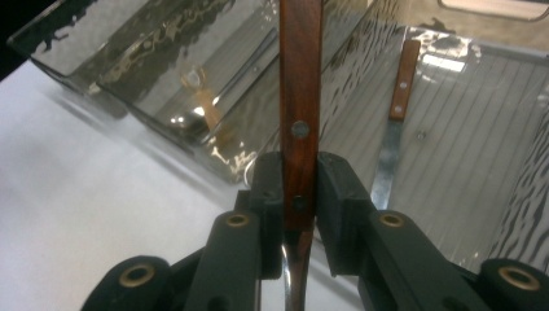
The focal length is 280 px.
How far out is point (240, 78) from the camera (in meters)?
0.330

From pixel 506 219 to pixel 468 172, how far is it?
1.65 inches

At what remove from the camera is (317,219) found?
90mm

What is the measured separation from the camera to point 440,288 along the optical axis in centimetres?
4.9

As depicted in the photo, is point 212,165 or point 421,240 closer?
point 421,240

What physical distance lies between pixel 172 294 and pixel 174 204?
8.90 inches

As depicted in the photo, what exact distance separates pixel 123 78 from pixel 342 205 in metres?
0.289

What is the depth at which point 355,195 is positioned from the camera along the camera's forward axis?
0.236 feet

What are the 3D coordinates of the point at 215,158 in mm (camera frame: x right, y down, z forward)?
(-46, 2, 222)

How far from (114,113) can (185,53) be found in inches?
4.46

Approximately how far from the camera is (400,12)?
0.299 m

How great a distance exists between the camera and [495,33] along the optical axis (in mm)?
267

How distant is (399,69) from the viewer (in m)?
0.273

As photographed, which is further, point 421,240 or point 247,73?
point 247,73

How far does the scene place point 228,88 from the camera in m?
0.327

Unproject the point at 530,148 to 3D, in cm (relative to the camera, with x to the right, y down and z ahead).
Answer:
(20.3, -0.6, 22.2)

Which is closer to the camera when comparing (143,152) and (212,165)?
(212,165)

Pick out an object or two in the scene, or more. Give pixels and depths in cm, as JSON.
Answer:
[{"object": "fork", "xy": [299, 97], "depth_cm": 8.2}]
